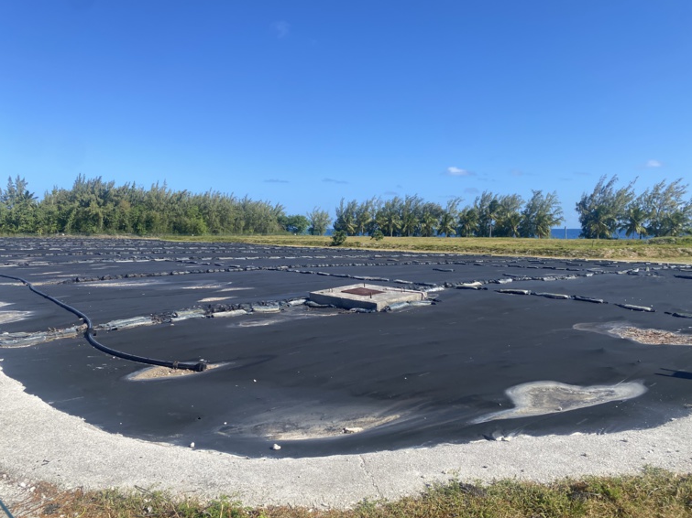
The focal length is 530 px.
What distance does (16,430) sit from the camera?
16.7 ft

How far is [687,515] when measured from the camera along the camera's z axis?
363 centimetres

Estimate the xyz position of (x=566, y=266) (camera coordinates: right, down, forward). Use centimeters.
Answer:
(1061, 38, 2532)

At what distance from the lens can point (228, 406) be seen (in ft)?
19.5

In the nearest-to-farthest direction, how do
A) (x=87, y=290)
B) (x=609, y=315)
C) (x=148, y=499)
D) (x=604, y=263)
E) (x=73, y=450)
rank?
(x=148, y=499), (x=73, y=450), (x=609, y=315), (x=87, y=290), (x=604, y=263)

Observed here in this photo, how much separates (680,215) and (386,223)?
32892 millimetres

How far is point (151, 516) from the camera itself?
362 cm

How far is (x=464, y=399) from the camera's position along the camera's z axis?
6.20 m

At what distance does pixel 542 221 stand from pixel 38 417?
197 feet

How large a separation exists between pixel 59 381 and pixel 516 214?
197ft

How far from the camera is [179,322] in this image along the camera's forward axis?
10646 millimetres

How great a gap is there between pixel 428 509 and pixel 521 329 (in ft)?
23.7

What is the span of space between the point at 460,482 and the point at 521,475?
21.0 inches

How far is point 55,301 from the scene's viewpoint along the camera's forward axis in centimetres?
1335

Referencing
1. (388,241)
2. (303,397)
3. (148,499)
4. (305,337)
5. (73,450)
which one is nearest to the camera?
(148,499)

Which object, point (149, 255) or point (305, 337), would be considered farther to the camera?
point (149, 255)

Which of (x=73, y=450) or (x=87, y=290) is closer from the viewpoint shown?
(x=73, y=450)

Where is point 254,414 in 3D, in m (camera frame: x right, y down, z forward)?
(-1.00, 1.69, 5.75)

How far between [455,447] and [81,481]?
3.11 metres

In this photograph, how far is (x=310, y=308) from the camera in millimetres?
12620

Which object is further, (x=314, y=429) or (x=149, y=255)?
(x=149, y=255)

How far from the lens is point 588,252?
34.4m

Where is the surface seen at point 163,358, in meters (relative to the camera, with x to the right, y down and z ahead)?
(-2.77, 1.51, 8.01)
